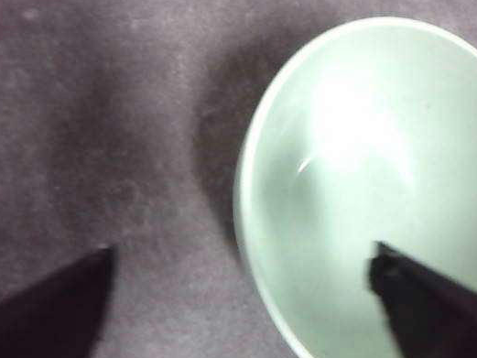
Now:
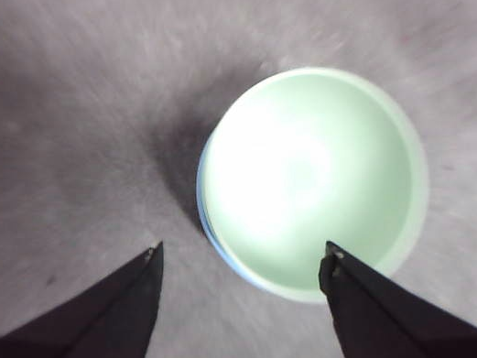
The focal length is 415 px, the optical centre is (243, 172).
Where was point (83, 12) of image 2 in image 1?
out of view
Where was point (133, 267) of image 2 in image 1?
on the gripper
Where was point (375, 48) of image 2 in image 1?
out of view
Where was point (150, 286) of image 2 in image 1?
on the gripper
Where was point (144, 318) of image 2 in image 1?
on the gripper
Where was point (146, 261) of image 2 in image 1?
on the gripper
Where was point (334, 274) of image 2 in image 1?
on the gripper
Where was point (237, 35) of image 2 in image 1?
out of view
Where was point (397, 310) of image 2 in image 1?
on the gripper
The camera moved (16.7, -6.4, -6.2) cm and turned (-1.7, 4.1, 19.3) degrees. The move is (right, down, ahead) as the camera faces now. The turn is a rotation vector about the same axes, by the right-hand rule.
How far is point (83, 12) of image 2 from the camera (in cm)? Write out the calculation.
In image 1: out of view, so can't triangulate
Estimated depth: about 31.6 cm
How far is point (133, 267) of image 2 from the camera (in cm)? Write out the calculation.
In image 1: it moves with the camera, so can't triangulate
Estimated depth: about 11.1 cm
